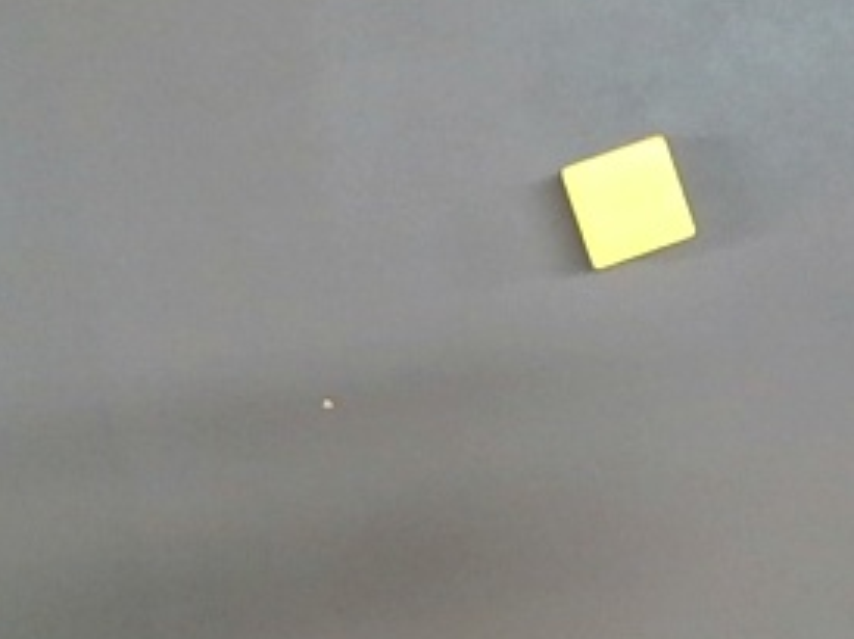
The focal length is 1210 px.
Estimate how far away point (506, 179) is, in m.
0.590
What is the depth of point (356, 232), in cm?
59.5
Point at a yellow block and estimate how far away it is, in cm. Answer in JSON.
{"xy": [624, 194], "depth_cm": 54.3}
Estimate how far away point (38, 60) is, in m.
0.587
